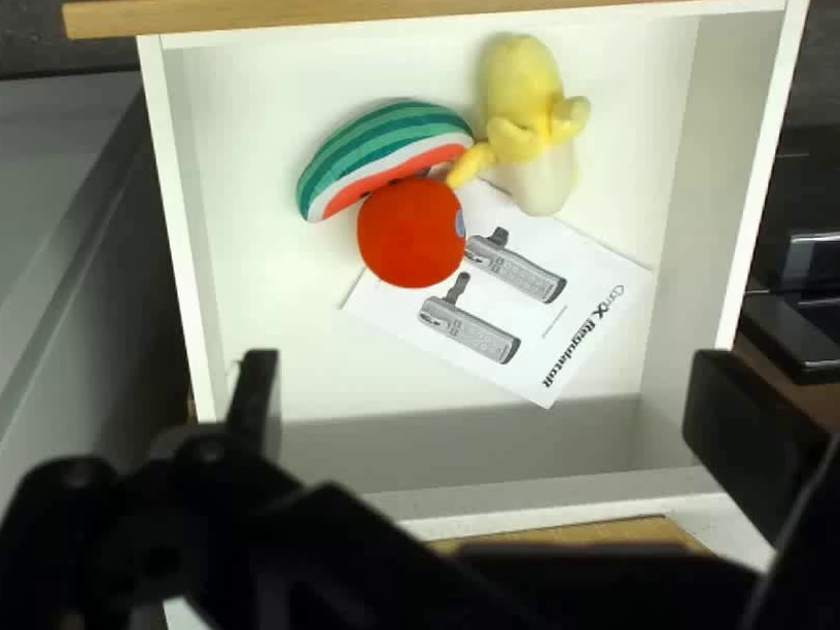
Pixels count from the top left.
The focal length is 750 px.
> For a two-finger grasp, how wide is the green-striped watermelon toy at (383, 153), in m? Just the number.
0.050
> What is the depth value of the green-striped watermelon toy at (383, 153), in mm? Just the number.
512
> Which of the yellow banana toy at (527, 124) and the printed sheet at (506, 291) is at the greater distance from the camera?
printed sheet
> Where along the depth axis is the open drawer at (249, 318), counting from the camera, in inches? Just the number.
24.6
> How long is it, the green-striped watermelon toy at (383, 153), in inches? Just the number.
4.9
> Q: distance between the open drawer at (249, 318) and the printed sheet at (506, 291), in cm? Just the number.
21.4
